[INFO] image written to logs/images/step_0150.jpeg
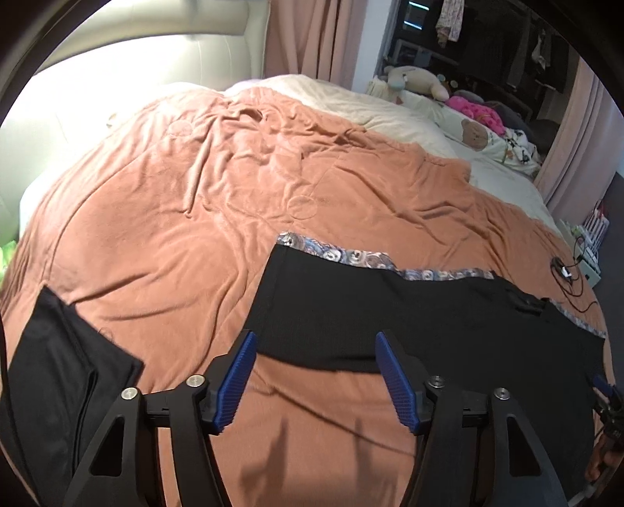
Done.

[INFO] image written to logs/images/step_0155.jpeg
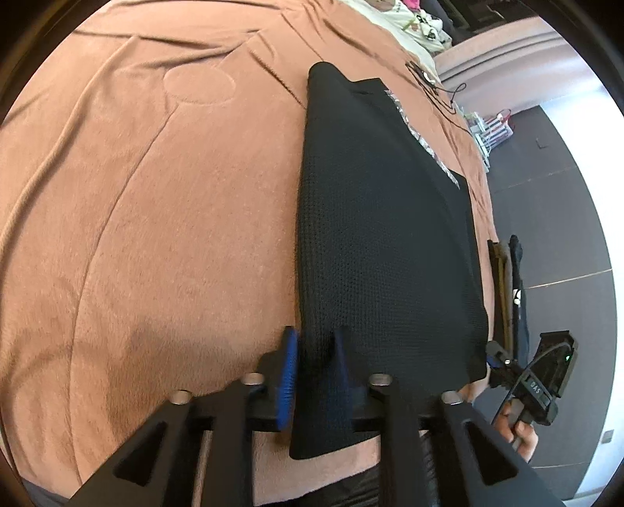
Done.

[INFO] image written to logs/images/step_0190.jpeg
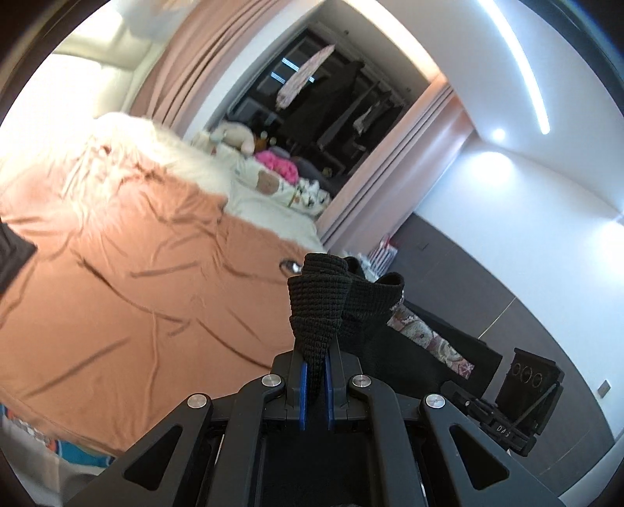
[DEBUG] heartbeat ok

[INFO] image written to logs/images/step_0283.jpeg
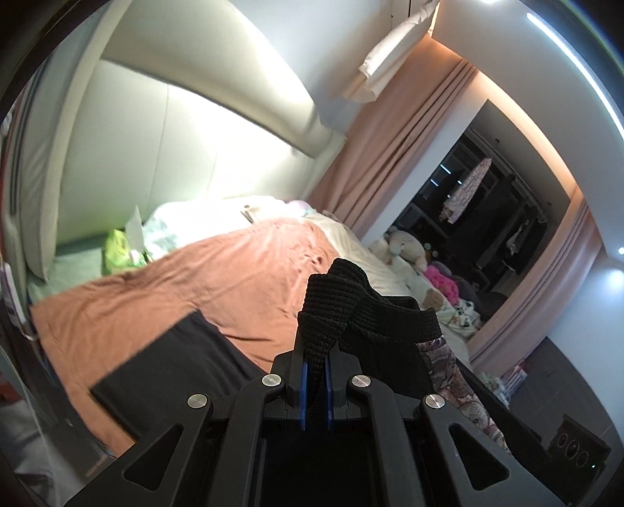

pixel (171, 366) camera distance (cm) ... 30
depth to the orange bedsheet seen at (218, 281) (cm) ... 51
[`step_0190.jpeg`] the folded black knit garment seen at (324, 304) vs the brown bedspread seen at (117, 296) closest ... folded black knit garment
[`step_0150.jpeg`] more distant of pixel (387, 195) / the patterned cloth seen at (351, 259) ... pixel (387, 195)
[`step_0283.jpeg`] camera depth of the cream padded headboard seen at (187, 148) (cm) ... 48
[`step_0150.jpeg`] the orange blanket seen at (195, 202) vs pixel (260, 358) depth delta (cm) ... 12
